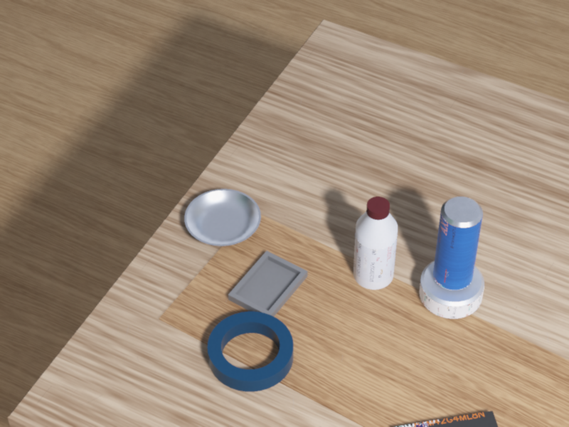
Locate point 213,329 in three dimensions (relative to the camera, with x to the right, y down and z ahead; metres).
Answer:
(-0.093, 0.151, 1.737)

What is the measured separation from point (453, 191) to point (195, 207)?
375mm

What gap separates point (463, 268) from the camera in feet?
5.67

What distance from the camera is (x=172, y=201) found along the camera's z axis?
3113 mm

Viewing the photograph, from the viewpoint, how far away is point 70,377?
1718 millimetres

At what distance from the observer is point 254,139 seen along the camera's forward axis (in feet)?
6.59

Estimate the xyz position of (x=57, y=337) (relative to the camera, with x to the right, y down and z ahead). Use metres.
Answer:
(-0.486, 0.266, 2.849)

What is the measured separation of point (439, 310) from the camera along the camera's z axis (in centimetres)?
176.5

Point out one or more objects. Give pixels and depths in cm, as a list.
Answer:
- bowl [222, 217]: 189.5 cm
- can [457, 243]: 168.8 cm

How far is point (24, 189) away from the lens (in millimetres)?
3141

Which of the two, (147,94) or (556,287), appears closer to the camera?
(556,287)

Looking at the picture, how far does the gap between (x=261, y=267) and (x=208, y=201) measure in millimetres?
141

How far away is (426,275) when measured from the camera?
178.1 centimetres

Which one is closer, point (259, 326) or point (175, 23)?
point (259, 326)

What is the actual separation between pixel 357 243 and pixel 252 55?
1.76 meters

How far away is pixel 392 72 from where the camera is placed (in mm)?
2109

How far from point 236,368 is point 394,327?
0.23 meters

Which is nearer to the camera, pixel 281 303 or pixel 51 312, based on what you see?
pixel 281 303
